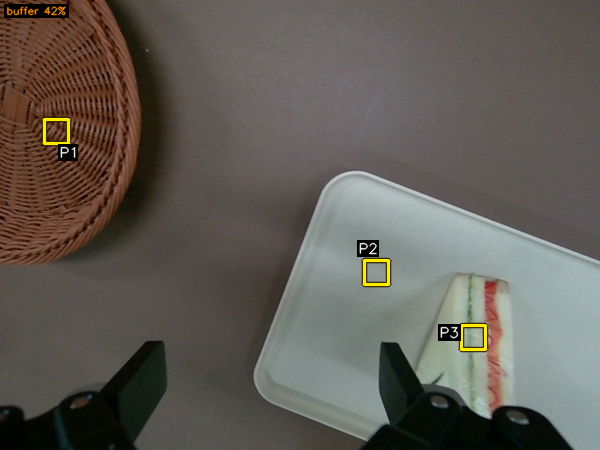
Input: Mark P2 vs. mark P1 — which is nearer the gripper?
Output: mark P2
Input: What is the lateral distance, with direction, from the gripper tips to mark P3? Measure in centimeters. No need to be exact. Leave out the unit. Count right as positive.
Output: 16
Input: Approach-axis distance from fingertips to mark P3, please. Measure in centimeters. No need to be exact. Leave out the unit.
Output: 13
